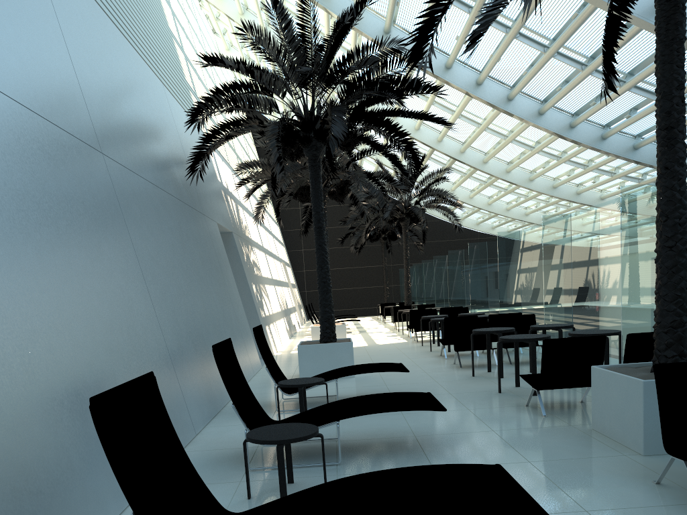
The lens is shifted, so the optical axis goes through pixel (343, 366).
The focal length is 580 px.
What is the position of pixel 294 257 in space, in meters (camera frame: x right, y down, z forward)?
(-2.96, -6.51, 35.09)

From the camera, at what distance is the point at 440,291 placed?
854 inches

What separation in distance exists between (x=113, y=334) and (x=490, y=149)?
19887mm

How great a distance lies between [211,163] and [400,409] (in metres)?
11.3

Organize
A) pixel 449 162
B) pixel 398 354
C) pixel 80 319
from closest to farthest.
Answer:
pixel 80 319, pixel 398 354, pixel 449 162

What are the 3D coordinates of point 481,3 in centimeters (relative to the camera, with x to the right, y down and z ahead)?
(293, -773, 1243)

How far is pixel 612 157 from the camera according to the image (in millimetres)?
17629

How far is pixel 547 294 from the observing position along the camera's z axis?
10.4 meters

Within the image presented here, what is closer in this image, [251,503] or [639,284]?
[251,503]

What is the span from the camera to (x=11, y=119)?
4466mm

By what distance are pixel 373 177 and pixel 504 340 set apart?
9272 mm

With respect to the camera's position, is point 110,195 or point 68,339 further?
point 110,195

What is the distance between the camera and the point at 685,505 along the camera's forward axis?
152 inches

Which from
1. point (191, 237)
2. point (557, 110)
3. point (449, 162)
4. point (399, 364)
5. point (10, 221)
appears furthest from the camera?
point (449, 162)

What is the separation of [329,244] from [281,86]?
25.4 m

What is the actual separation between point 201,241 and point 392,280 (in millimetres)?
25773

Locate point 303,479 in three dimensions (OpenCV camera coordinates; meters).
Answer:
(-0.33, 0.95, 4.91)

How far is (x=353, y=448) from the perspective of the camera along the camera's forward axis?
5795 mm

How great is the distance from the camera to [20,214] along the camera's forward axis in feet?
13.7

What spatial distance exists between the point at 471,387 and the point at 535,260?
186 inches

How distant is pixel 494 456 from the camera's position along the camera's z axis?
205 inches

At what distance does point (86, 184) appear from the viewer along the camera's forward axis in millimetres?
5629

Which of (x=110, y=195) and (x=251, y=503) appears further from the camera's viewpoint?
(x=110, y=195)
